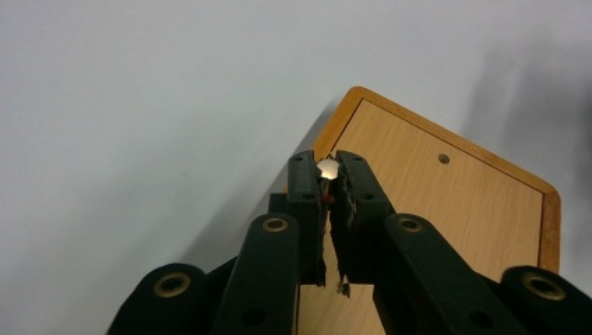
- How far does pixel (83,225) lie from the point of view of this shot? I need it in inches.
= 5.0
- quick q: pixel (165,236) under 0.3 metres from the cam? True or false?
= True.
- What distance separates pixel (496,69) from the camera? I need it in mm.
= 232
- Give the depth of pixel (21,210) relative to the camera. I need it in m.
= 0.127
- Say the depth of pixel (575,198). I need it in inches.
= 7.1
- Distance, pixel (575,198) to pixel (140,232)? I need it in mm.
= 242
